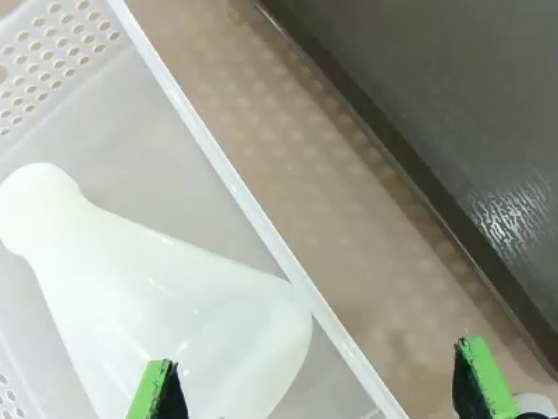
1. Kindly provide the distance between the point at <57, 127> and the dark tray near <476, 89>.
Approximately 254 mm.
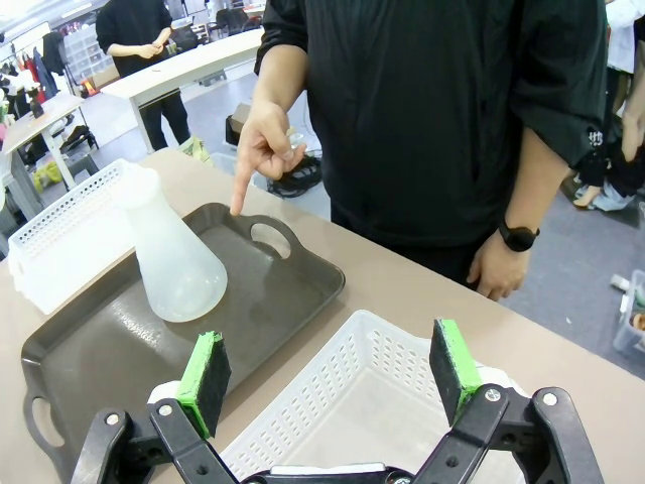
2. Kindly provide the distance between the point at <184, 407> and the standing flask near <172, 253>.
Approximately 303 mm.
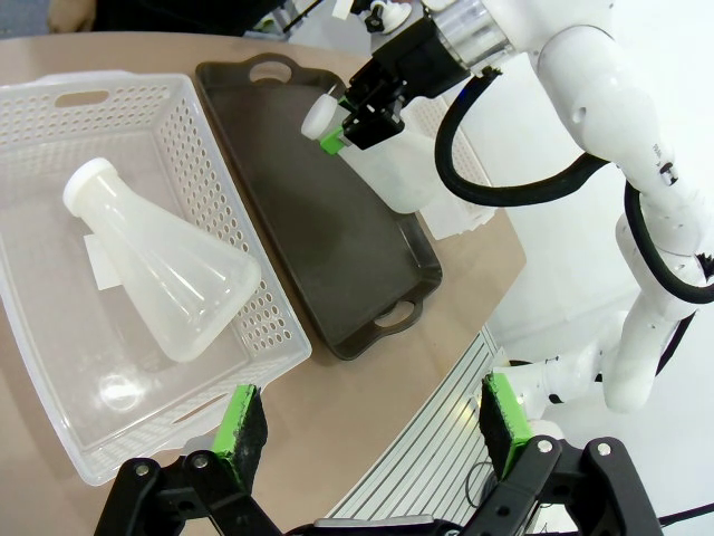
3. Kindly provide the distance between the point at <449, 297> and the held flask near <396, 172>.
Approximately 291 mm.
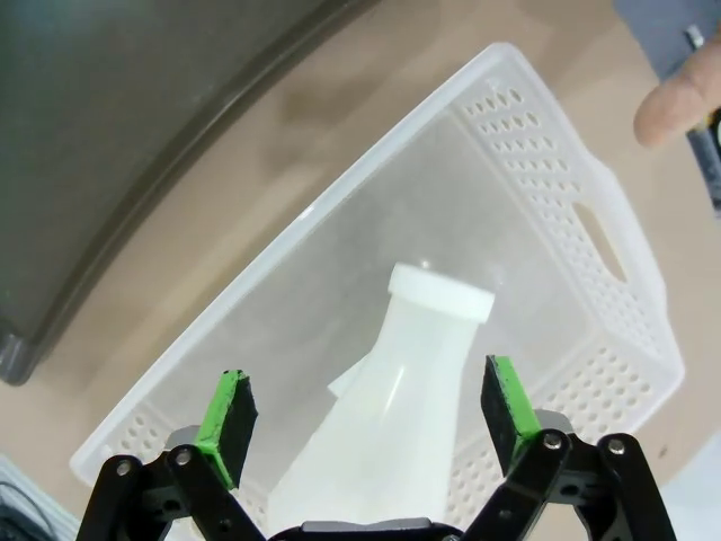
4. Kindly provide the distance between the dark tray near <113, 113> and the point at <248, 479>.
Approximately 257 mm.
